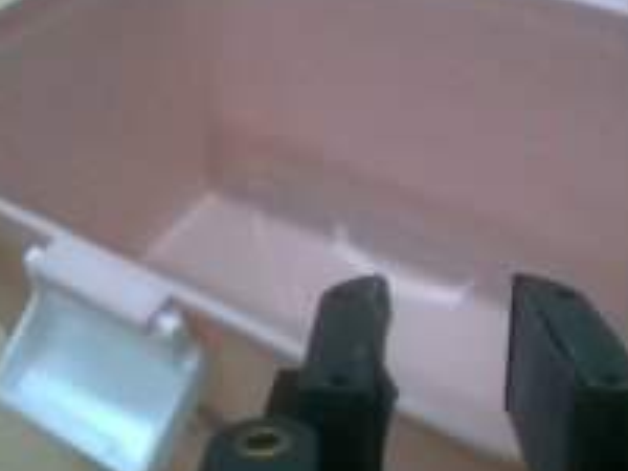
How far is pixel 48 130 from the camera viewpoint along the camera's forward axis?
0.25 metres

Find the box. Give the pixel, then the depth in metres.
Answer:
(350, 146), 0.315 metres

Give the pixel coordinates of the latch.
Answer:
(98, 372)

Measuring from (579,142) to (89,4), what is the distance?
0.593 feet

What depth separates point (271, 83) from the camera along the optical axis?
31.3cm

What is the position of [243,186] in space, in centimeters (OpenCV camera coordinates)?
(-3.4, -2.4, 34.9)

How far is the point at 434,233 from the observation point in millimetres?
317

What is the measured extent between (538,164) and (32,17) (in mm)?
184

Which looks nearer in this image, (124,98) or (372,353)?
(372,353)

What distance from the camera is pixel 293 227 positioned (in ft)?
1.08

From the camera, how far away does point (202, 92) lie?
1.034ft

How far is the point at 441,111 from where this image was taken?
0.896ft

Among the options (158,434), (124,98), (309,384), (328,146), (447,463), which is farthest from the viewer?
(328,146)

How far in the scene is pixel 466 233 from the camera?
12.16 inches

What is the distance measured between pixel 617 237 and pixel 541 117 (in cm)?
5.6

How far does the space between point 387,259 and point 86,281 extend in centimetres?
18.3

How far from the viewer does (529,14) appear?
22.7 cm

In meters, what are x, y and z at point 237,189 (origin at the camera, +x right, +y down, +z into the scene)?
(-0.037, -0.022, 0.348)
